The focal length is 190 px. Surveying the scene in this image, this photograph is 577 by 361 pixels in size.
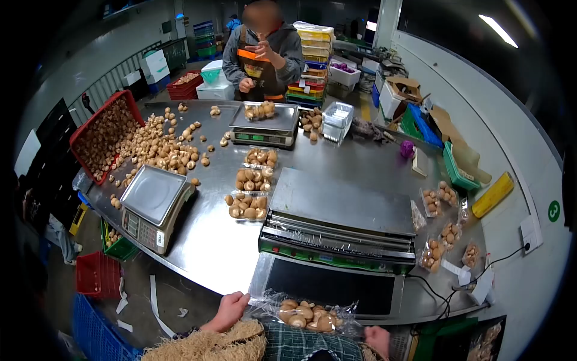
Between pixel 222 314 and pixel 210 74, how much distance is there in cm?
242.5

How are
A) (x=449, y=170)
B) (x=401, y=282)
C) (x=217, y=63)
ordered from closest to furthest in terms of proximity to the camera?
(x=401, y=282)
(x=449, y=170)
(x=217, y=63)

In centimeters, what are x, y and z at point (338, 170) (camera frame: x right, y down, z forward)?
(20.6, -6.8, 86.2)

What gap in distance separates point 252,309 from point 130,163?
114.0 centimetres

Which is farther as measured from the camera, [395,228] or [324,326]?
[395,228]

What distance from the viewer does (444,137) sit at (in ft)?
3.106

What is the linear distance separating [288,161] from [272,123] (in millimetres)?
209

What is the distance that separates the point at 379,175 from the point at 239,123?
2.499 ft

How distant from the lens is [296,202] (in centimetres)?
56.4

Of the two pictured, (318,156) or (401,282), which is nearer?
(401,282)

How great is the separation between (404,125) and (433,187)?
821mm

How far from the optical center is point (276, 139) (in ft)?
2.918

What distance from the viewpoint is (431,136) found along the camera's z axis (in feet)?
3.412

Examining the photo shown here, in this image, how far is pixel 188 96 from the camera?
2075 mm

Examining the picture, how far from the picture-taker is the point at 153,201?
59.4 centimetres

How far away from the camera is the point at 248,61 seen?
2.864 ft

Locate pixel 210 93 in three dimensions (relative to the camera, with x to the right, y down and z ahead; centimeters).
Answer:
(-113.0, -122.7, 204.8)

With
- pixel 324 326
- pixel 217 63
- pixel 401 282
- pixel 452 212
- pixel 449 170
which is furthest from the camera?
pixel 217 63

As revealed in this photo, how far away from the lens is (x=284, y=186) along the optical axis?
0.598m

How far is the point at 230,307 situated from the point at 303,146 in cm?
81.4

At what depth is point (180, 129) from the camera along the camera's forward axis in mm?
1091

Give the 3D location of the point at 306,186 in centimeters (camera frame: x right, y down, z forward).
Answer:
(3.6, 0.4, 60.6)
